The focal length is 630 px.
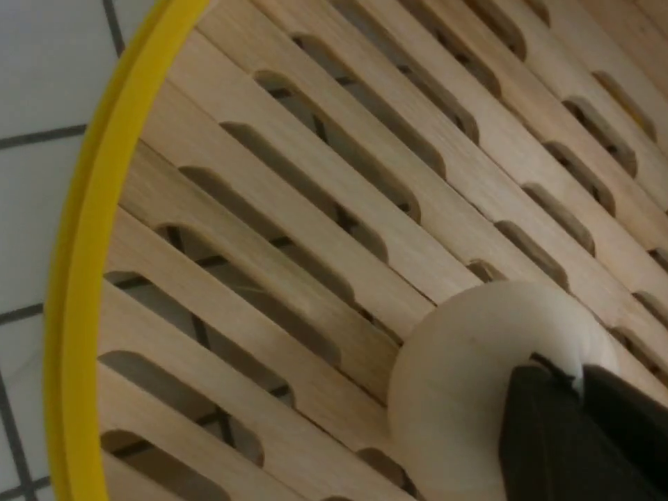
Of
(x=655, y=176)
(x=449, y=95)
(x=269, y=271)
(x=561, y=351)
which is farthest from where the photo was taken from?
(x=655, y=176)

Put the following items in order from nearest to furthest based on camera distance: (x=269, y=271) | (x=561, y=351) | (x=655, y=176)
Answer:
(x=561, y=351), (x=269, y=271), (x=655, y=176)

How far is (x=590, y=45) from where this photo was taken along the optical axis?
0.18m

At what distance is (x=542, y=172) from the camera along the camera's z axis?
0.18 metres

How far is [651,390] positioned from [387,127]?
0.11m

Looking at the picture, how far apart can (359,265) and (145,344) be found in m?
0.05

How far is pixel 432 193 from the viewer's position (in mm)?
163

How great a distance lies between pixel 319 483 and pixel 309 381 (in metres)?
0.02

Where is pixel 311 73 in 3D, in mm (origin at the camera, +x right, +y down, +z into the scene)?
(-5, -42, 149)

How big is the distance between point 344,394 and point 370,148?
60mm

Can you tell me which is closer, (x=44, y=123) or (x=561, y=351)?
(x=561, y=351)

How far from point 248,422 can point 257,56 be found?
0.267ft

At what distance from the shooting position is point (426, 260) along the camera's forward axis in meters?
0.16

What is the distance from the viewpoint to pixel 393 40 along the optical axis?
0.523 ft

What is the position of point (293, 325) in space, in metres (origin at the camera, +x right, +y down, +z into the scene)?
(-0.010, 0.018, 0.153)

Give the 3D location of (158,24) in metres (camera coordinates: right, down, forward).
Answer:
(-0.028, -0.037, 0.101)

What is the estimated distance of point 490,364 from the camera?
112 millimetres

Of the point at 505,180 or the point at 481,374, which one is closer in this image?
the point at 481,374

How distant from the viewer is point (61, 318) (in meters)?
0.09

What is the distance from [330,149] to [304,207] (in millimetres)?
16

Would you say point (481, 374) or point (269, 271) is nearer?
point (481, 374)

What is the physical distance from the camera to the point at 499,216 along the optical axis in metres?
0.17

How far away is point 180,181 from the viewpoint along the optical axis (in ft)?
0.43
